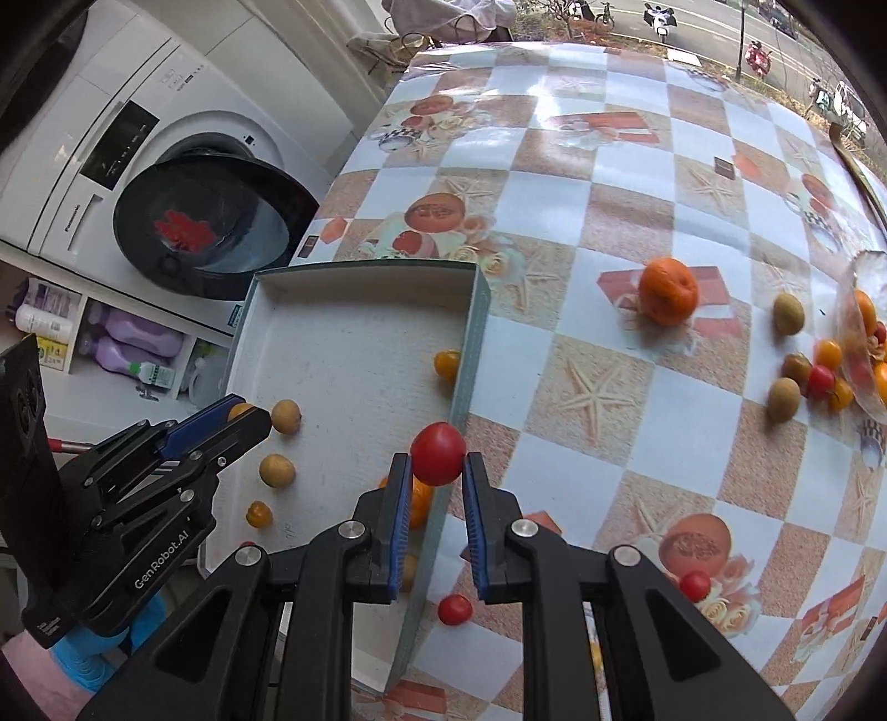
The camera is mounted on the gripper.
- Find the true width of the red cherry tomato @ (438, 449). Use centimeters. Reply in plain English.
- For the red cherry tomato @ (438, 449), the width is 1.9 cm.
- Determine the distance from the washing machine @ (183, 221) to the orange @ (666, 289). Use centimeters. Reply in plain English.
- A string stretched from the washing machine @ (183, 221) to the orange @ (666, 289) would measure 68.7 cm.
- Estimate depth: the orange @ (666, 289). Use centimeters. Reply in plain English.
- The z-distance from the camera to the orange @ (666, 289) is 14.6 cm.
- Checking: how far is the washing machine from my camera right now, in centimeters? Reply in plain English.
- From the viewpoint of this photo, the washing machine is 43.9 cm away.
